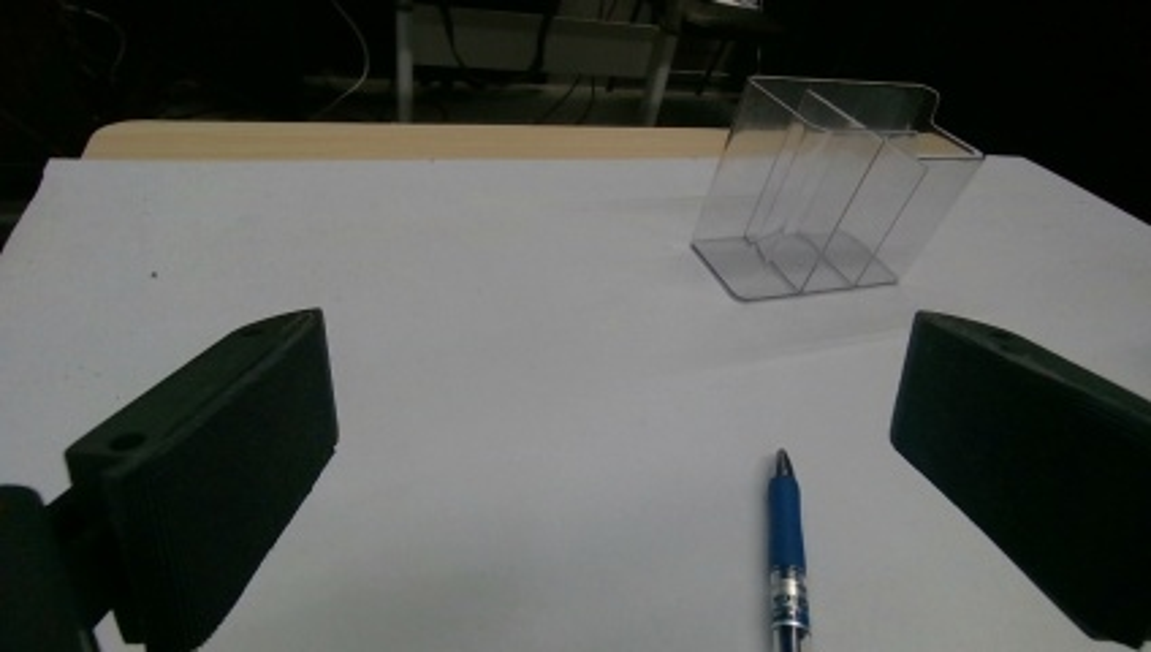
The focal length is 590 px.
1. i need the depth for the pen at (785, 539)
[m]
0.207 metres
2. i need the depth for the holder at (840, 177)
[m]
0.286 metres
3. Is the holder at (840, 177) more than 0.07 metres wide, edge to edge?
yes
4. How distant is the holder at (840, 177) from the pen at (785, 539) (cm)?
17.6 centimetres
